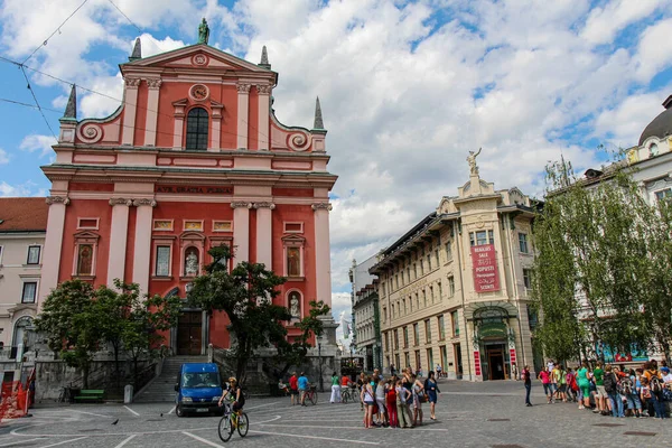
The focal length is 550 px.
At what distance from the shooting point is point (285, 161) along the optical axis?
37.5 m

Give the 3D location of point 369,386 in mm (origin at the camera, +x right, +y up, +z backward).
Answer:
(920, -4539, -15242)

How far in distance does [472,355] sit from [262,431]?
2688 centimetres

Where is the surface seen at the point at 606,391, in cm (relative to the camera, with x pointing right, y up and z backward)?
(839, -520, -1698)

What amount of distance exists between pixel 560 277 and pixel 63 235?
2875 cm

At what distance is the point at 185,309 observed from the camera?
112ft

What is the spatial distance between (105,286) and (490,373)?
85.2ft

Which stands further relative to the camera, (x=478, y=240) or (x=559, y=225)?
(x=478, y=240)

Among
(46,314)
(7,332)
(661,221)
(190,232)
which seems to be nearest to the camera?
(661,221)

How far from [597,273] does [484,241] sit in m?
18.6

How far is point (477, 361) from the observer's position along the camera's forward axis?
38.4 m

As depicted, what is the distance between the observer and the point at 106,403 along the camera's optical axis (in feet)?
87.8

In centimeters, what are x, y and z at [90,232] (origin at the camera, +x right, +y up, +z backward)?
(-1540, -53, -3428)

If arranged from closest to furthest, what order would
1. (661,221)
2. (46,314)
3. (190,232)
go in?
(661,221) < (46,314) < (190,232)

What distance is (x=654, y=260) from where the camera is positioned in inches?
850

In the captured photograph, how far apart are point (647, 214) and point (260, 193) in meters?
22.6

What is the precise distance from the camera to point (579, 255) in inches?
920

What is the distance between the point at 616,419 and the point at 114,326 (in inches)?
882

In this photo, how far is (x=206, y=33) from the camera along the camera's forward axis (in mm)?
42344

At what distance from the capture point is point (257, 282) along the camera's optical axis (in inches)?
1142

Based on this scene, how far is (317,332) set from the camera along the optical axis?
30219mm

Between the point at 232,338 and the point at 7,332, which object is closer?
the point at 232,338

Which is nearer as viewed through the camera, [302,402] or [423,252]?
[302,402]
